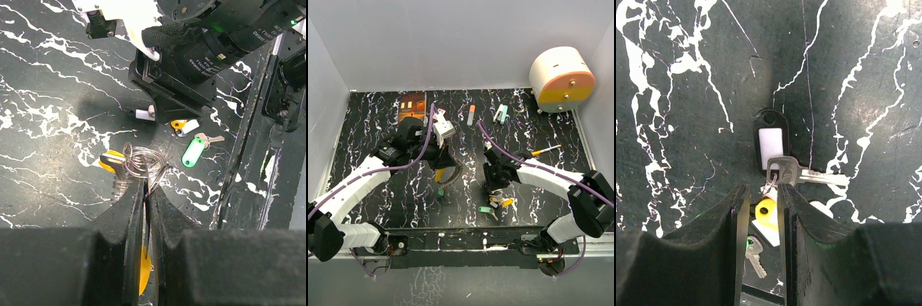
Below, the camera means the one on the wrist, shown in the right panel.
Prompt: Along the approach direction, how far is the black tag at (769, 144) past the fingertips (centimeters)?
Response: 2

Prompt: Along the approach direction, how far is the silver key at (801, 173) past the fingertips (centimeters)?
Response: 1

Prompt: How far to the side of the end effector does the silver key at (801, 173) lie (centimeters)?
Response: right: 3

